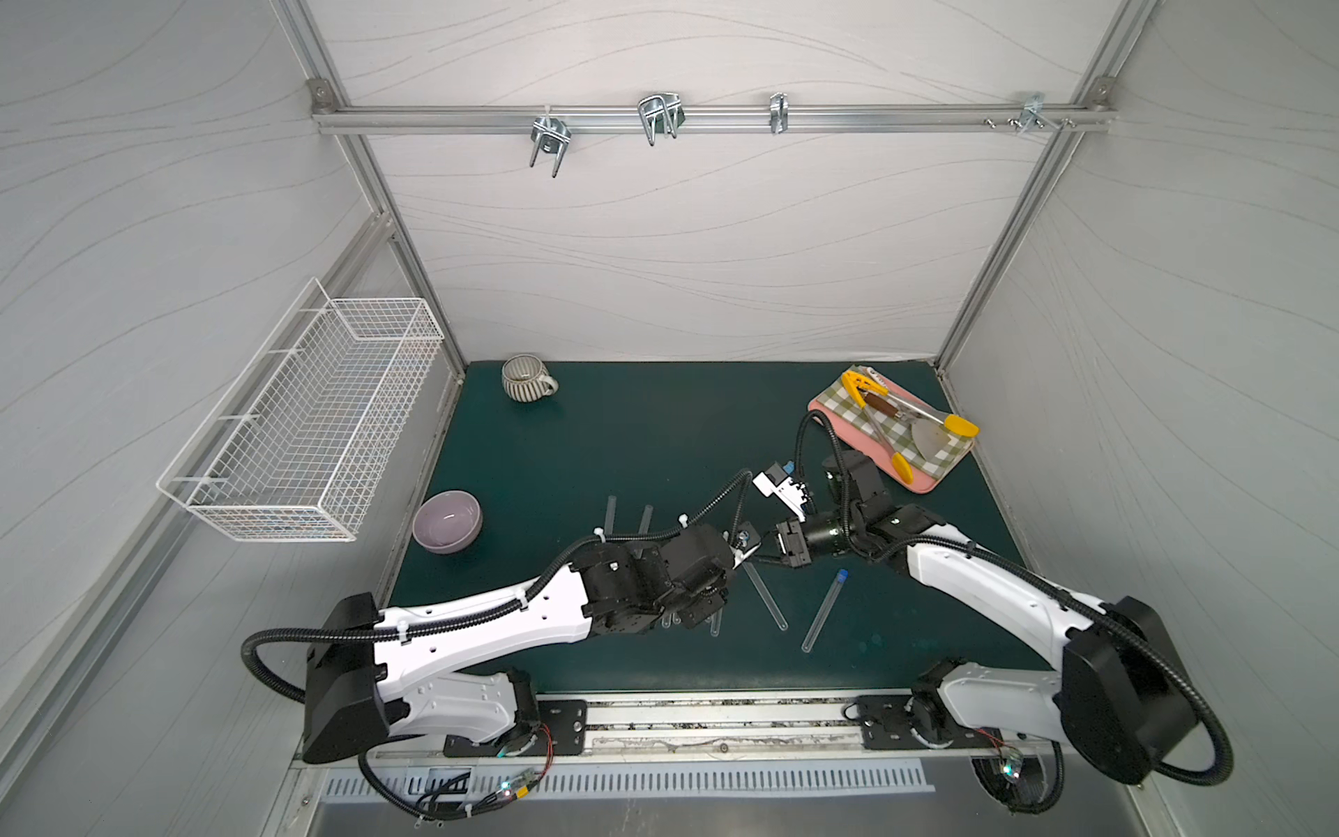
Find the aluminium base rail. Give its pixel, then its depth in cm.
(619, 723), 76.1 cm
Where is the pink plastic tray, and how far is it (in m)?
(907, 392), 1.172 m
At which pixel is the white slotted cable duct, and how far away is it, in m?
(903, 775), 0.717 m
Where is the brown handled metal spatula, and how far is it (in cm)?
(930, 438), 108.9 cm
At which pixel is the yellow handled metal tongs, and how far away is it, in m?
(860, 386), 1.164 m
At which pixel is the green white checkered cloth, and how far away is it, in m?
(917, 436), 1.076 m
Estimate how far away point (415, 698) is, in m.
0.494
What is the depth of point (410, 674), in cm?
41.2
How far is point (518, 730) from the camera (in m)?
0.639
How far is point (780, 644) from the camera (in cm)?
82.5
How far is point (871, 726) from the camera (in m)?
0.749
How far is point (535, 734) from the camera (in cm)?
73.5
